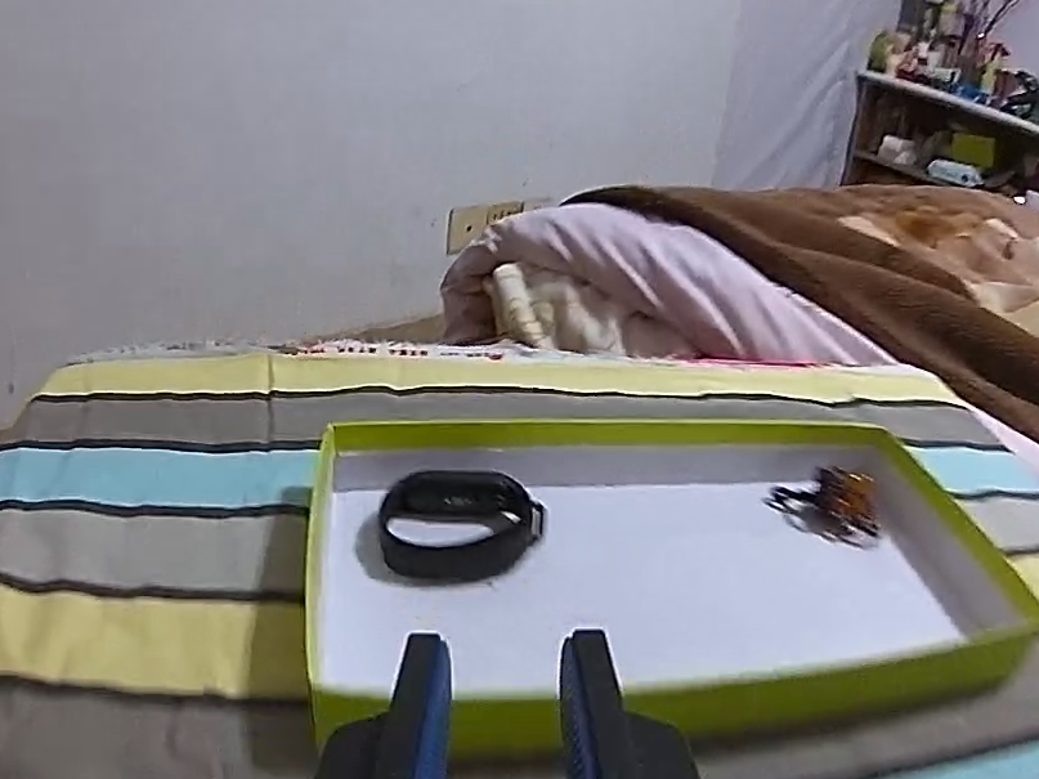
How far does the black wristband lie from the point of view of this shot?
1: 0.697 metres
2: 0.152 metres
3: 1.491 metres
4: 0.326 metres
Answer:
4
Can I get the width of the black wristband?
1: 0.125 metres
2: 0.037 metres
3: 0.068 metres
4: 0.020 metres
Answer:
3
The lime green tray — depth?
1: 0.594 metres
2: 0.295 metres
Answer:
2
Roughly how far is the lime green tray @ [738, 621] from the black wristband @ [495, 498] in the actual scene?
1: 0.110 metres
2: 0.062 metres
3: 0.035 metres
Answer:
1
